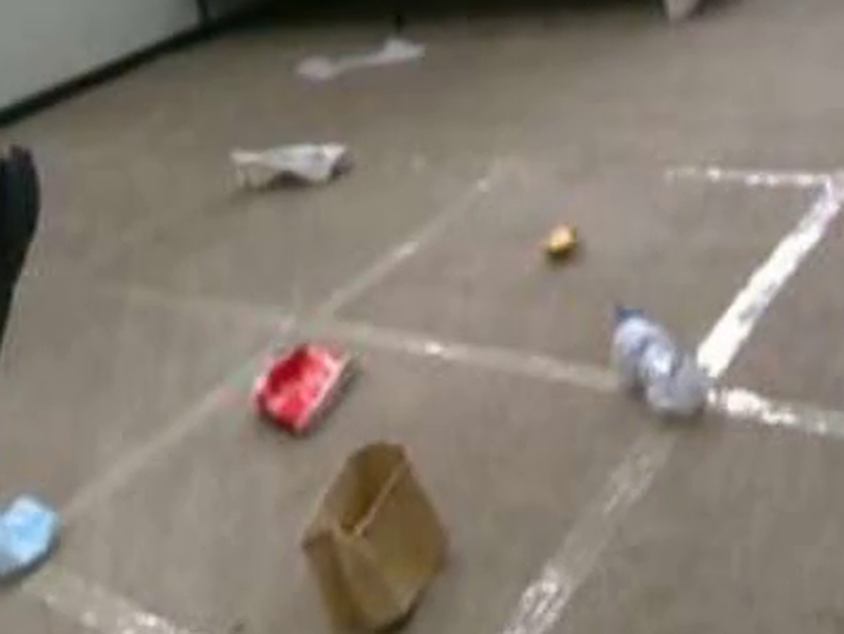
Depth-wise, of the brown paper bag at (371, 536) and the small red packet at (302, 384), the nearer is the brown paper bag.
